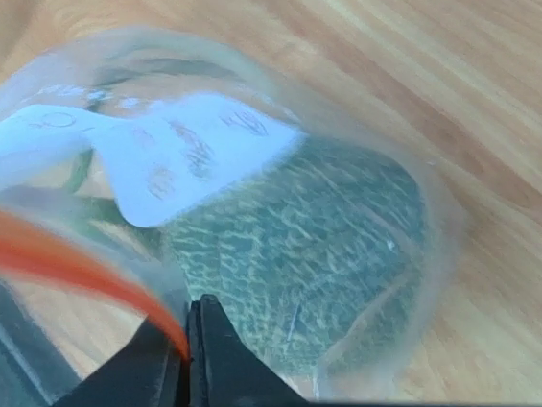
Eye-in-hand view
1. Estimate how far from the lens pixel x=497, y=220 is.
33.0 cm
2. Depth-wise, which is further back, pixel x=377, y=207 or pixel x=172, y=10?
pixel x=172, y=10
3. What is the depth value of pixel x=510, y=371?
32.4 cm
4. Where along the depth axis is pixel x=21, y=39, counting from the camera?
43.3 cm
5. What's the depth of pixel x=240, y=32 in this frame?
38.1 cm
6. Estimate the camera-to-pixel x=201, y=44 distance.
38.8 cm
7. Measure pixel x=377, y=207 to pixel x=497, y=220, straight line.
5.9 cm
